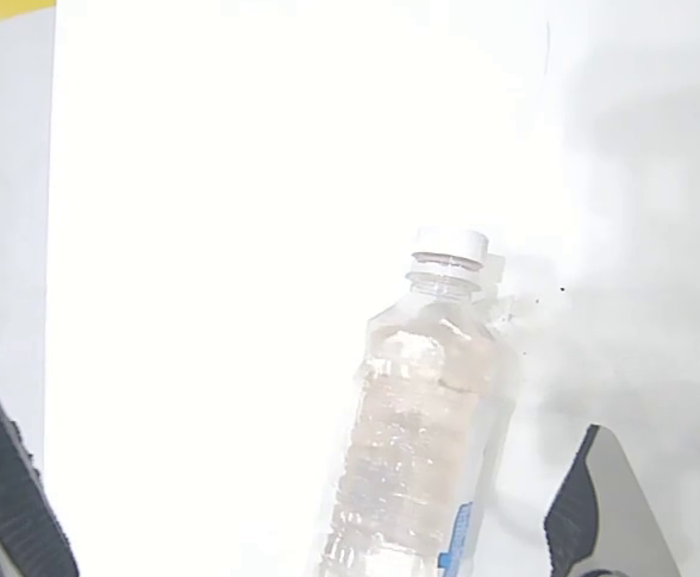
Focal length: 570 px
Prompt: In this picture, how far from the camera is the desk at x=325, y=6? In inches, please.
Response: ~12.4 inches

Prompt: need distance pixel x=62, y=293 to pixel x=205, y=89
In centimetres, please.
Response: ~14.7 centimetres

